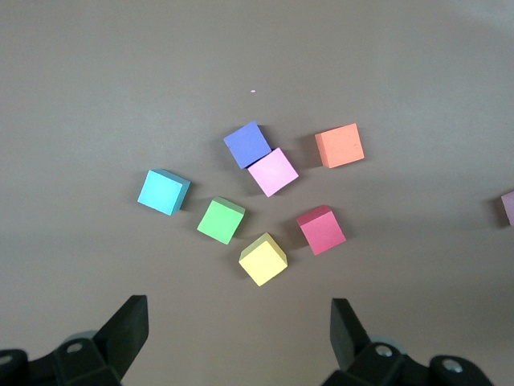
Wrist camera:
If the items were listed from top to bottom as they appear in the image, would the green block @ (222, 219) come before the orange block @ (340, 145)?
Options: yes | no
no
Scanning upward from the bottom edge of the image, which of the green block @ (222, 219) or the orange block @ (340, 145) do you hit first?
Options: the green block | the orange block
the green block
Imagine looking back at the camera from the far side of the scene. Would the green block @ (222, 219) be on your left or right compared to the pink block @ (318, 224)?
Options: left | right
right
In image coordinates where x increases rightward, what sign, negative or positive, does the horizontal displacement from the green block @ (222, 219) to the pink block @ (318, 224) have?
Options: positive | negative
positive
